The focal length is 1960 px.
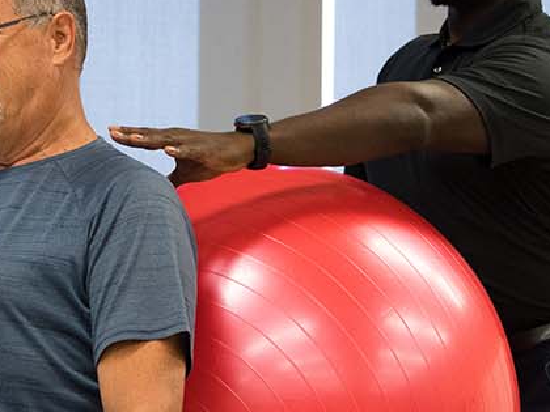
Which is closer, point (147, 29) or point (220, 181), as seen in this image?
point (220, 181)

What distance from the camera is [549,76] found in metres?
2.56

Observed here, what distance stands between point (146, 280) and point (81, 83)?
2166 mm

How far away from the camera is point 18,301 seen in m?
2.08

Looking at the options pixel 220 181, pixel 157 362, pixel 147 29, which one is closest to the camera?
pixel 157 362

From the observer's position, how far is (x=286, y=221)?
2289 mm

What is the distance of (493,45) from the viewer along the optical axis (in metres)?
2.61

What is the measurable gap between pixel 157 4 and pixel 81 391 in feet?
7.07

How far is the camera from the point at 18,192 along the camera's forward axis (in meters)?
2.17

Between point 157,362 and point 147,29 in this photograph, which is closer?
point 157,362

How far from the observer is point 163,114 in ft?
13.5

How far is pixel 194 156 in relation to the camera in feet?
7.32

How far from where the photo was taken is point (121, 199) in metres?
2.10

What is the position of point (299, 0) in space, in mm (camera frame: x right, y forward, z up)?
(53, 4273, 447)

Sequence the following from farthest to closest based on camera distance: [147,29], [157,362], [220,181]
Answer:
[147,29] > [220,181] > [157,362]

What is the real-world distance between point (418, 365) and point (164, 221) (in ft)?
1.15

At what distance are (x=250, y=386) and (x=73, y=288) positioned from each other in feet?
0.73

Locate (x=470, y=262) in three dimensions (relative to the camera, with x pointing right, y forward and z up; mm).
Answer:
(268, 2670, -77)

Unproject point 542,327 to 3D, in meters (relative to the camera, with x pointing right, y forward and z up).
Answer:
(0.37, 2.69, -0.17)

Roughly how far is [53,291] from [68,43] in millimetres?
297

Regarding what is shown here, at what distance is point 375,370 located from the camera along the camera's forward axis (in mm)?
2181

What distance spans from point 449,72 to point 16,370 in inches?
32.6
